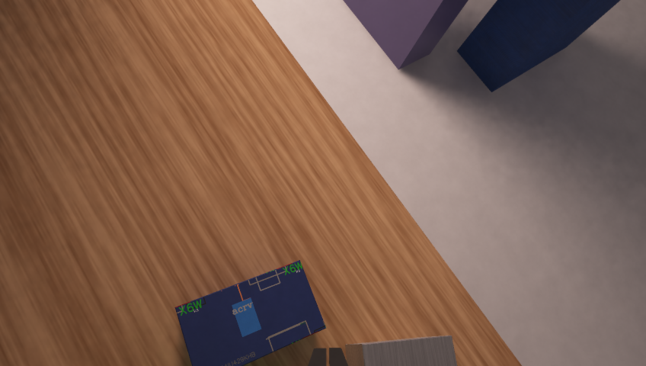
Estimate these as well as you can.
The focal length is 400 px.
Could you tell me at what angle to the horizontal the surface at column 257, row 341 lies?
About 0°
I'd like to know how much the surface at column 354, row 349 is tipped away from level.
About 90°
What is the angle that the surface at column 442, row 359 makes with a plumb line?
About 90°
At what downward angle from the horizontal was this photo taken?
About 64°
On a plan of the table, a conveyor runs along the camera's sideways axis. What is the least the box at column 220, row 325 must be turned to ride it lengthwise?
About 23°
